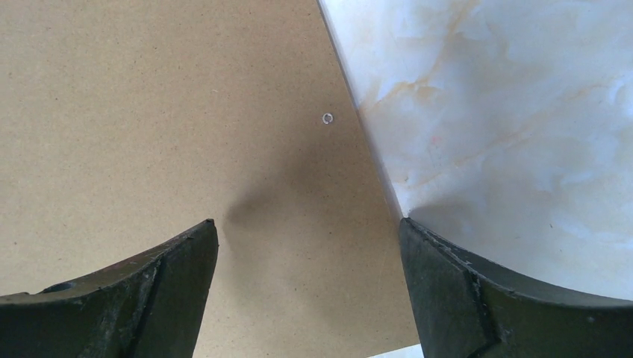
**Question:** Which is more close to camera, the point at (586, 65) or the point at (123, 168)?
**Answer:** The nearer one is the point at (586, 65).

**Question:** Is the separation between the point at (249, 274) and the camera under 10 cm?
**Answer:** no

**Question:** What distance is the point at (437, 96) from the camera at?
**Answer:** 12.6 cm from the camera.

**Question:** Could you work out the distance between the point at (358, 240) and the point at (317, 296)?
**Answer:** It comes to 3.6 cm.

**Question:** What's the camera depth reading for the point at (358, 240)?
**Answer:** Maybe 15.7 cm.

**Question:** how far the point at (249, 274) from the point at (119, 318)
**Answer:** My estimate is 9.5 cm.

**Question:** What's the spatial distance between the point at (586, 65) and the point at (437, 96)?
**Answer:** I get 4.5 cm.

